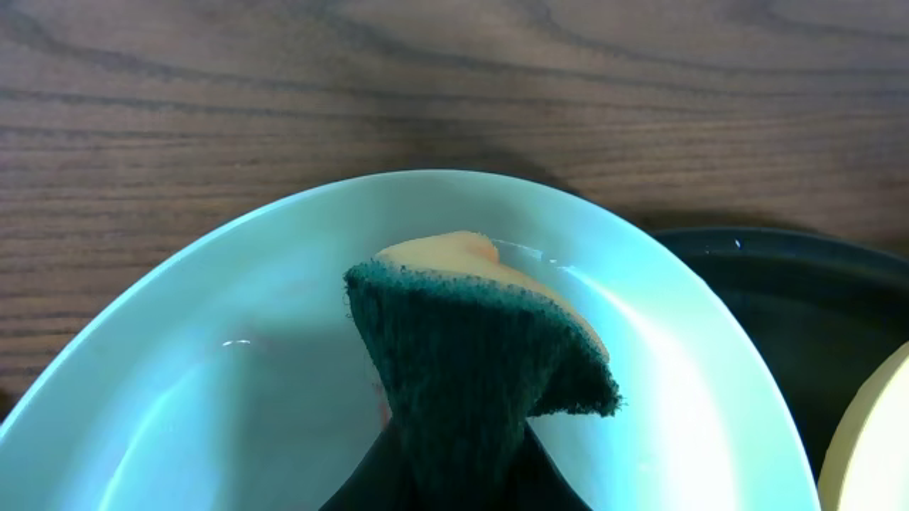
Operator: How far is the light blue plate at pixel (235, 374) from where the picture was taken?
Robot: 4.9 inches
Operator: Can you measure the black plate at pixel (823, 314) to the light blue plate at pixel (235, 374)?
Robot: 7.6 inches
